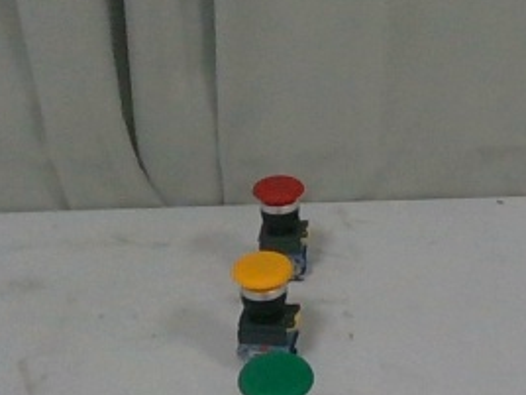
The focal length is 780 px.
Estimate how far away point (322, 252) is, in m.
0.641
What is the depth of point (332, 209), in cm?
70.3
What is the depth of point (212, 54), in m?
0.618
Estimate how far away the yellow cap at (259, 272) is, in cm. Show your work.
Real size: about 3.7 cm
Opposite edges: (232, 272), (291, 272)
Size in the image = 291 - 232 = 59 px
Distance = focal length * real size / size in the image = 780 * 3.7 / 59 = 48.9 cm
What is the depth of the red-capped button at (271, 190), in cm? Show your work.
Real size: about 3.6 cm
Opposite edges: (254, 190), (303, 190)
Size in the image = 303 - 254 = 49 px
Distance = focal length * real size / size in the image = 780 * 3.6 / 49 = 57.3 cm
